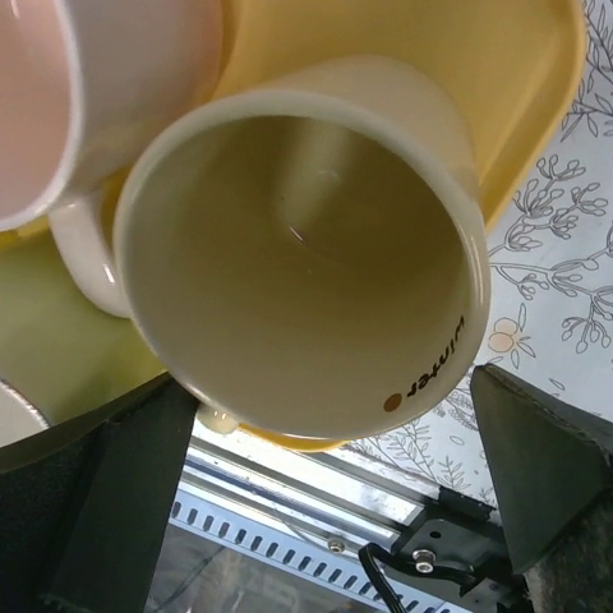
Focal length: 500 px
**Question:** The yellow tray at <507, 58>: still ahead of the fingertips after they advance 1.3 in in the direction they face? Write 1 for yes and 0 for no.
**Answer:** 1

**Question:** which way to nudge the arm for the yellow tray at <507, 58>, left or right
Reply in plain English.
**Answer:** To reach the yellow tray at <507, 58>, the hand has to go right.

